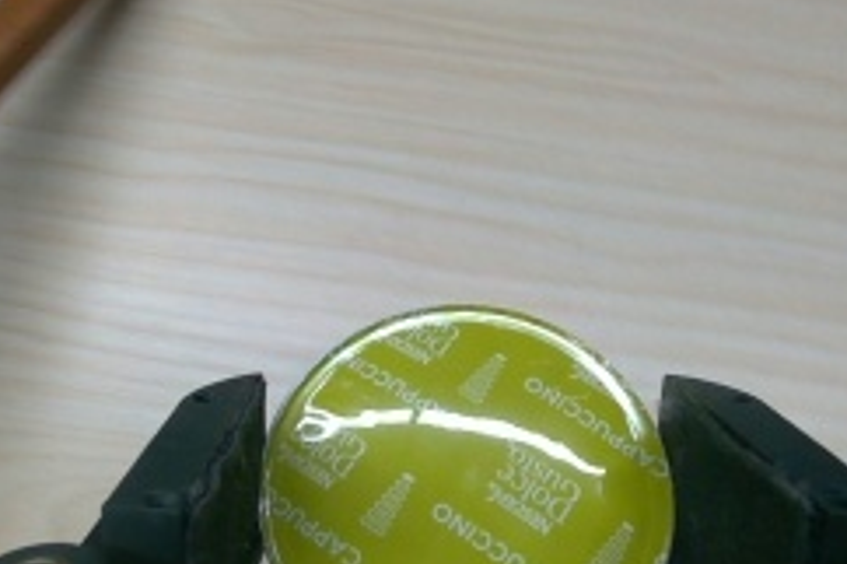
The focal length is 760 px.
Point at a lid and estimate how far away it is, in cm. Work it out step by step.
Pixel: (470, 492)
Edge pixels: (264, 502), (670, 502)
Size in the image = 670 - 264 = 406 px
Real size ≈ 4.7 cm
Depth = focal length · real size / size in the image = 760 · 4.7 / 406 = 8.8 cm
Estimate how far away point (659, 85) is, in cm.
22.6
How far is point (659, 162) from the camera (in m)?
0.213
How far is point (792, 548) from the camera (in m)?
0.069
